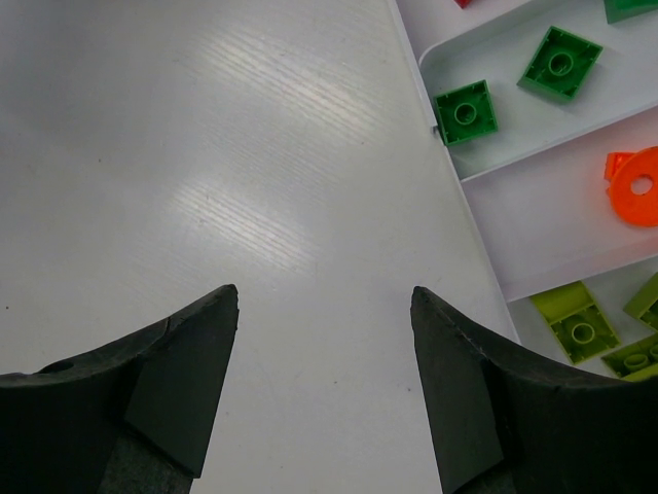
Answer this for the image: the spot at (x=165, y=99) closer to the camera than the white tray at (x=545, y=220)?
No.
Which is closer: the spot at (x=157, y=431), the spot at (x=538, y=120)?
The spot at (x=157, y=431).
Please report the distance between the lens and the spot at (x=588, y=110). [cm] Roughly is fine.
25 cm.
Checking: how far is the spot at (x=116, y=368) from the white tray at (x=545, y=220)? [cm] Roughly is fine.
26 cm.
